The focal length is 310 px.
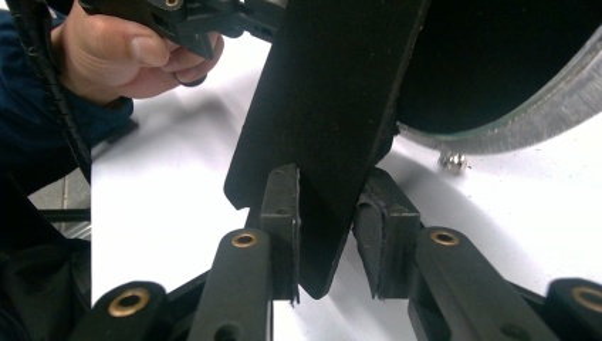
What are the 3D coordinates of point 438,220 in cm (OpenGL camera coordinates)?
(6.1, -2.3, -13.8)

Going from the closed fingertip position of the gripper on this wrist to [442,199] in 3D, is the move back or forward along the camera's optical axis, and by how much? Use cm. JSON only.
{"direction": "forward", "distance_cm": 3.1}

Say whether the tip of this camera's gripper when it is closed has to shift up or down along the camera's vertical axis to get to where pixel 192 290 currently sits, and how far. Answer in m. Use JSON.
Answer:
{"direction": "down", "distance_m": 0.018}

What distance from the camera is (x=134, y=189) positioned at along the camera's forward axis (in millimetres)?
215

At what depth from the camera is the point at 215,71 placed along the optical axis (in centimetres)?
29.6

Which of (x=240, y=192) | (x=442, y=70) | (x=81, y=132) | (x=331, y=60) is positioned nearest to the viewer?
(x=331, y=60)

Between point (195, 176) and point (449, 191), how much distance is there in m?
0.153

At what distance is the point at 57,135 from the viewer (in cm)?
25.8

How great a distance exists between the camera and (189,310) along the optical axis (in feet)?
0.205

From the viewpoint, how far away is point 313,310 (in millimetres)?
129

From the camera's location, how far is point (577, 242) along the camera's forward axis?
116mm

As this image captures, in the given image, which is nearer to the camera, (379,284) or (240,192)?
(379,284)

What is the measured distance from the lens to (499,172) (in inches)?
5.64

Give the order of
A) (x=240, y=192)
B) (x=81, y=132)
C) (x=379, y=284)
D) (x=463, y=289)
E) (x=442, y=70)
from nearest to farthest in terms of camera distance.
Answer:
(x=463, y=289)
(x=379, y=284)
(x=442, y=70)
(x=240, y=192)
(x=81, y=132)

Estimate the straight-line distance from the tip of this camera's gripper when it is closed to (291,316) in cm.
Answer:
5.9

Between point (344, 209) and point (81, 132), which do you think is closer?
point (344, 209)

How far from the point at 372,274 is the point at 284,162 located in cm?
5.0

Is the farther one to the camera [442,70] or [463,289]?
[442,70]

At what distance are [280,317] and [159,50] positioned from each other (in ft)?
0.463

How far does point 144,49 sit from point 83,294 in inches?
9.67

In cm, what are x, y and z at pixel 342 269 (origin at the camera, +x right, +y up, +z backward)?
(1.9, -4.4, -13.7)

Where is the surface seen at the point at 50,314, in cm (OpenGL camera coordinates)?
(-20.1, -11.6, -24.7)

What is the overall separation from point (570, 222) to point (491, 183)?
0.031 metres

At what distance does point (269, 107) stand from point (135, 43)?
0.288 ft

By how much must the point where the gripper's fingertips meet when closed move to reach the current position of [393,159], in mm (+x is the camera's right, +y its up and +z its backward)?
(42, 12, -54)

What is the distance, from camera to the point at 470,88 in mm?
107

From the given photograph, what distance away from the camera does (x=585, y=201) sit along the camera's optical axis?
12.5cm
